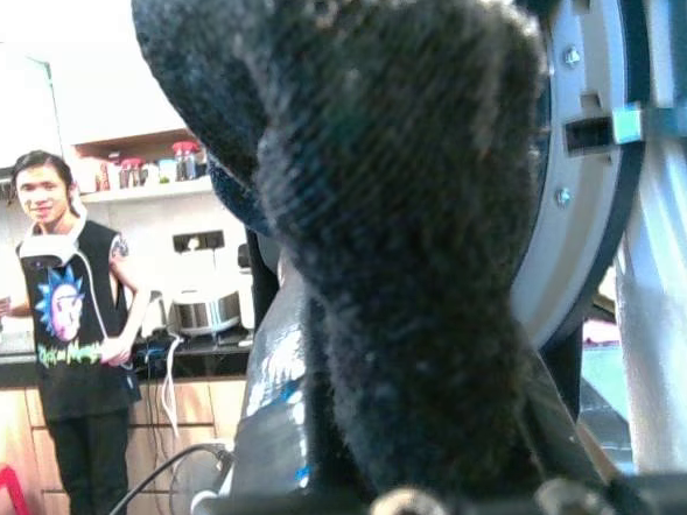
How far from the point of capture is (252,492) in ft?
0.230

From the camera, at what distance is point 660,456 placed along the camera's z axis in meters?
0.281

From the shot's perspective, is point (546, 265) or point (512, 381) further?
point (546, 265)

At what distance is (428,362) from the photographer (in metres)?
0.067

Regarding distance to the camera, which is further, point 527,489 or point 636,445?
point 636,445

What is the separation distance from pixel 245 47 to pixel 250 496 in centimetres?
6.0

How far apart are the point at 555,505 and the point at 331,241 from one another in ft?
0.149

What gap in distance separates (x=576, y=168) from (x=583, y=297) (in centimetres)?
7.7

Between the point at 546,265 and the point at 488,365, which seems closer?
the point at 488,365

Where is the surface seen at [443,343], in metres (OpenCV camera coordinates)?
(0.014, 0.012, 0.067)

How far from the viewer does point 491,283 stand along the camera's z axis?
0.067 m

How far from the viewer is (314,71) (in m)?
0.059

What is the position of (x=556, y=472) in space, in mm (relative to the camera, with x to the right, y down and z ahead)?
(31, 31, 68)

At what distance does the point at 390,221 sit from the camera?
0.062 metres

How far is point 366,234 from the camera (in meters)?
0.063

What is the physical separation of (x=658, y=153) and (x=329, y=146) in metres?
0.247

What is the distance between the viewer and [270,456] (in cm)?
7.7

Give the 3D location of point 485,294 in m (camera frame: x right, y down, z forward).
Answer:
(0.020, 0.005, 0.067)

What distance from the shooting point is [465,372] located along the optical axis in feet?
0.222

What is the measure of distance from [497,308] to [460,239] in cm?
1.2

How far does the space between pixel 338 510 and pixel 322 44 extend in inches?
2.29
